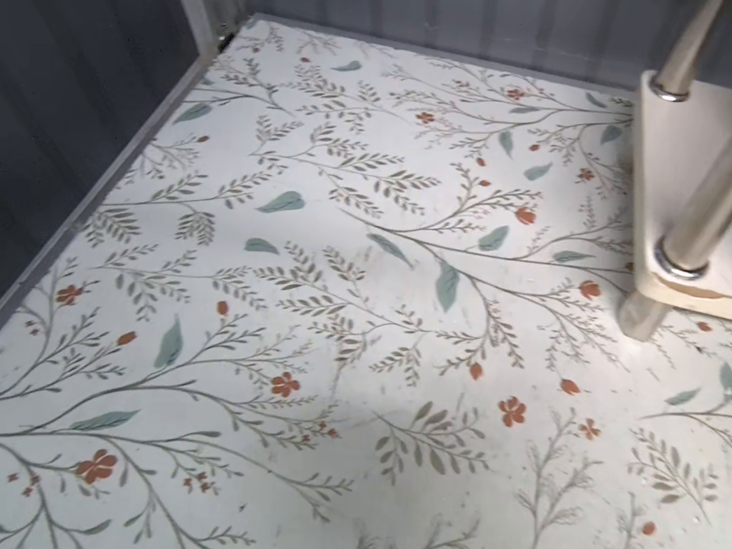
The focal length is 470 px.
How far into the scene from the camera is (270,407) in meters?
0.27

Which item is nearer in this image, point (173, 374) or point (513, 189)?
point (173, 374)

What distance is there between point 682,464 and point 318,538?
19.7 centimetres

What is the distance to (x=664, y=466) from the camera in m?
0.22

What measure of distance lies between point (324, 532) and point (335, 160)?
252 millimetres

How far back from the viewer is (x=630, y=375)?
256mm

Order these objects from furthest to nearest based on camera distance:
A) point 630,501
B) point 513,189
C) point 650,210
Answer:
point 513,189
point 650,210
point 630,501

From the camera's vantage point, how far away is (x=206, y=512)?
23.8 cm

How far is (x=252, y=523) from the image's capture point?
23.3 cm

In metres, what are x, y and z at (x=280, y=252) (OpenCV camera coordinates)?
(-0.050, -0.011, 0.333)

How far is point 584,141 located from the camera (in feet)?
1.27

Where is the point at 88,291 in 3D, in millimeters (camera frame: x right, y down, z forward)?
(-155, 12, 323)

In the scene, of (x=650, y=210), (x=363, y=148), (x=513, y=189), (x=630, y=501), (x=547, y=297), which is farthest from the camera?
(x=363, y=148)

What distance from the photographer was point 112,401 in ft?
0.91

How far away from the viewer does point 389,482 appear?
0.774ft

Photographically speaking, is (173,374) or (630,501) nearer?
(630,501)

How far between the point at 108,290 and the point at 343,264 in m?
0.14

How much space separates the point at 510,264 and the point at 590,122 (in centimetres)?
18.3

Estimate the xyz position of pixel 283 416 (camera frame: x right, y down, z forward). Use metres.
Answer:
(-0.041, 0.072, 0.264)

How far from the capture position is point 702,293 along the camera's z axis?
0.704 feet

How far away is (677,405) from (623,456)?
50 mm

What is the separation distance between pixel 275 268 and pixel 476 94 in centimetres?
24.0

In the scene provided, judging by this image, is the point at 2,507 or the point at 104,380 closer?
the point at 2,507
